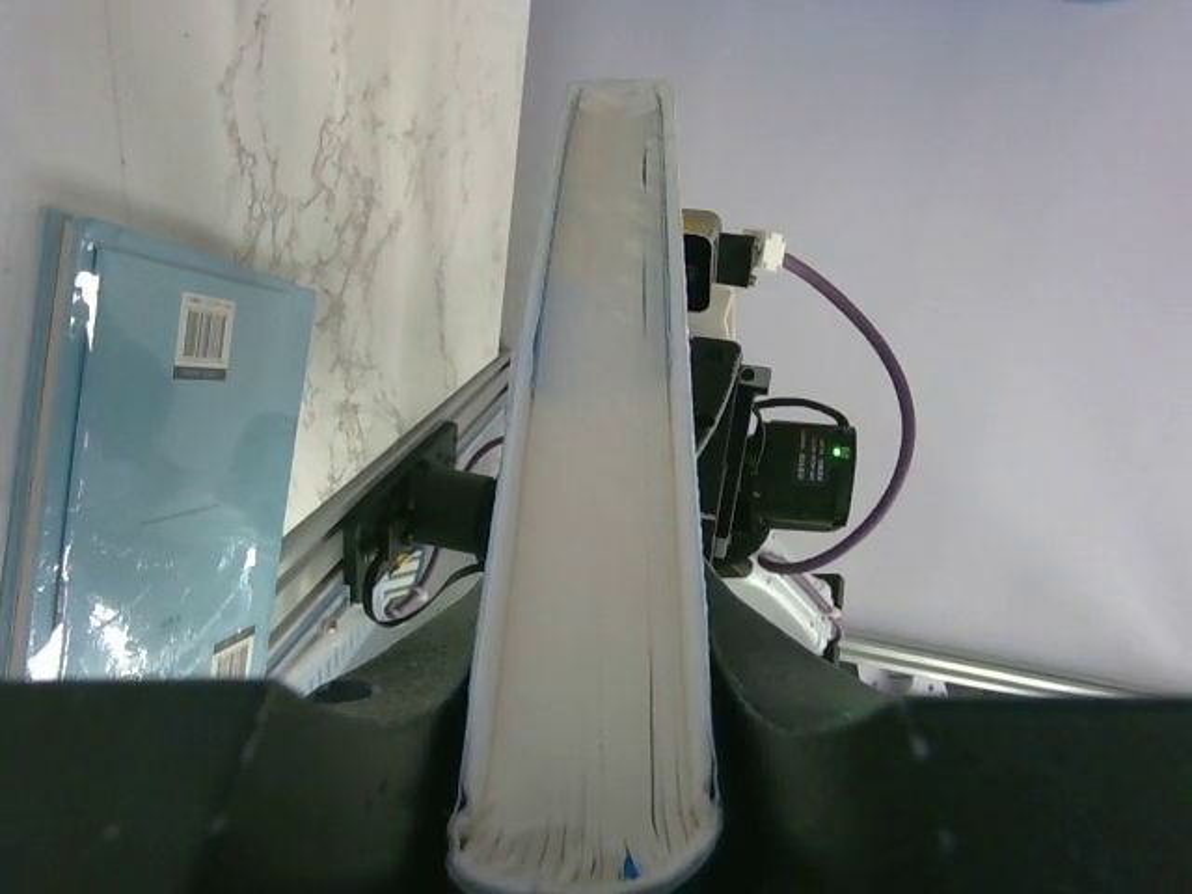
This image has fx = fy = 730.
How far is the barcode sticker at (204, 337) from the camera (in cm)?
28.5
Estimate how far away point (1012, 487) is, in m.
0.82
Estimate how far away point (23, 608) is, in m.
0.23
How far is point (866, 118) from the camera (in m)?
0.70
